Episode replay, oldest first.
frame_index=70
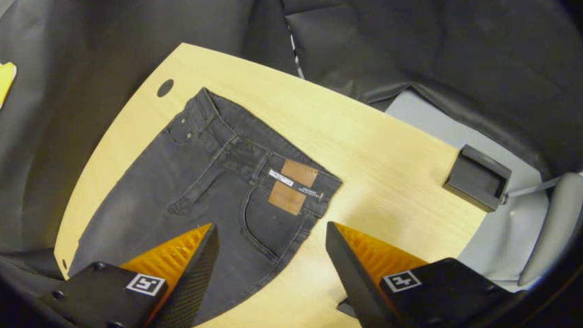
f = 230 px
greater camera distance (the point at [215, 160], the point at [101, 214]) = the point at [101, 214]
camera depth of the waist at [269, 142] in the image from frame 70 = 0.268 m
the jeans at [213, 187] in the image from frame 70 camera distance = 0.268 m
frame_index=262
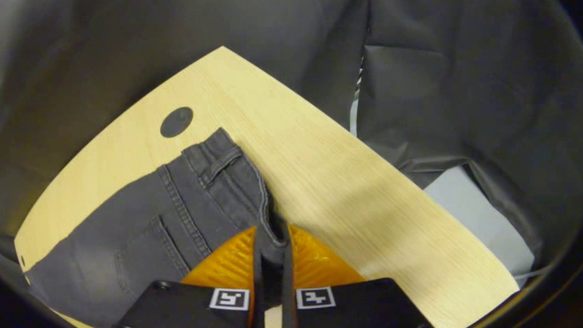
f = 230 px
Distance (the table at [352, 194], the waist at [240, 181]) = 0.088 m
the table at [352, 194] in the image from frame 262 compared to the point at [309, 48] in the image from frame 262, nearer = the table at [352, 194] in the image from frame 262
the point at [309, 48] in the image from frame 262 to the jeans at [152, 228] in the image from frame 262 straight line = 0.473 m
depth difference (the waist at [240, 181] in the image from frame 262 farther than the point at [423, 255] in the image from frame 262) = 0.055 m
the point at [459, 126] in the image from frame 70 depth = 0.881 m
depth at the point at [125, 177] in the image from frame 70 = 0.343 m
